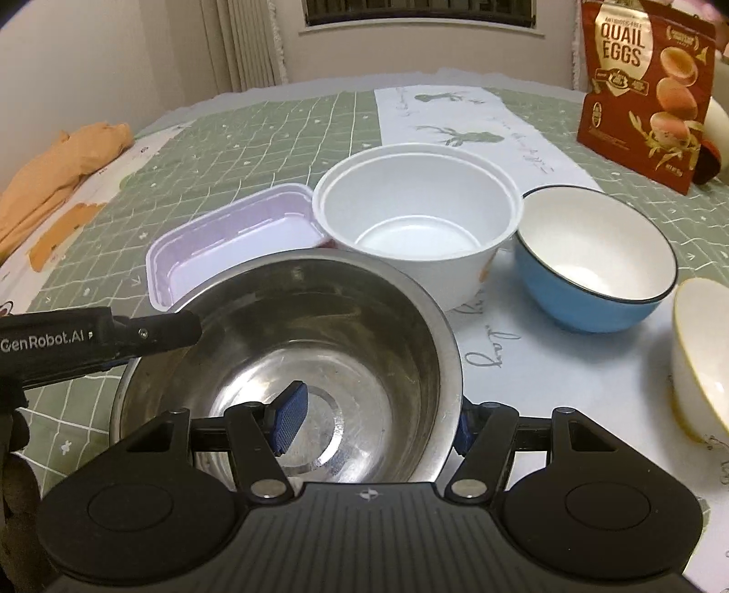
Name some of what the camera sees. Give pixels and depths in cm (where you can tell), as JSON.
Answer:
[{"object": "tall white tub", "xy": [419, 219], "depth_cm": 29.3}, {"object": "blue bowl", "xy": [592, 269], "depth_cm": 25.5}, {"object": "red quail-egg bag", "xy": [646, 91]}, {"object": "steel bowl", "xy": [291, 346], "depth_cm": 17.1}, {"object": "cream bowl", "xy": [702, 356]}]

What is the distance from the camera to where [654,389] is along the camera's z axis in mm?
175

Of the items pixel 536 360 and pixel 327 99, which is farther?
pixel 327 99

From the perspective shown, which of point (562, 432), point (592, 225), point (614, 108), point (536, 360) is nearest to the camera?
point (562, 432)

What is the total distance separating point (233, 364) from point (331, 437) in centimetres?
6.6

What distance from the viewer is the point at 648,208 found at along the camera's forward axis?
335mm

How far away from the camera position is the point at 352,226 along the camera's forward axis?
0.26 meters

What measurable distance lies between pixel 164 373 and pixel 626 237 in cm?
34.0

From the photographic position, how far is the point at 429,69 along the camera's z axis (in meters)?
1.62

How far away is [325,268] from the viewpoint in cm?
15.6

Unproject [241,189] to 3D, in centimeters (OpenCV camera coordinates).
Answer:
(-17.2, -15.9, 41.3)

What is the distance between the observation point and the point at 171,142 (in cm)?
68.0

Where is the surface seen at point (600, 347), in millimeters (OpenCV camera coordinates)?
(170, 29, 207)

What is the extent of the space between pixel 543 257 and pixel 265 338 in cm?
22.5

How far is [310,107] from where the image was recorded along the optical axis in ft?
2.30

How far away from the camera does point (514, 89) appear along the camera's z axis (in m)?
0.77

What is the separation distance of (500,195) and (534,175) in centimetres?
22.2
